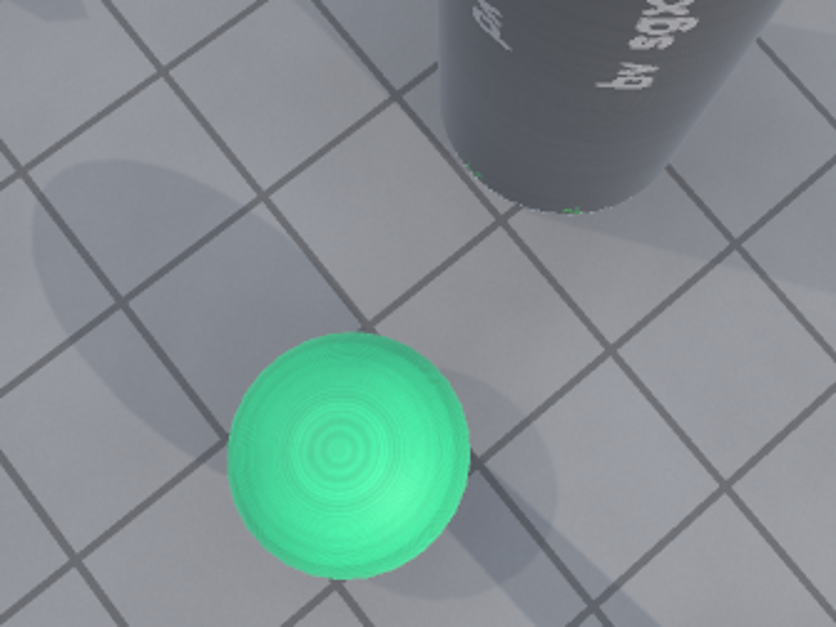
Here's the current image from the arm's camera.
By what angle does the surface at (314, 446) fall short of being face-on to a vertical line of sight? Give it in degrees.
Around 10°
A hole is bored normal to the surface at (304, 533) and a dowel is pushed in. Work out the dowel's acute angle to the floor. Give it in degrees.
Around 47°
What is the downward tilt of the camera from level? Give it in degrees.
Around 82°
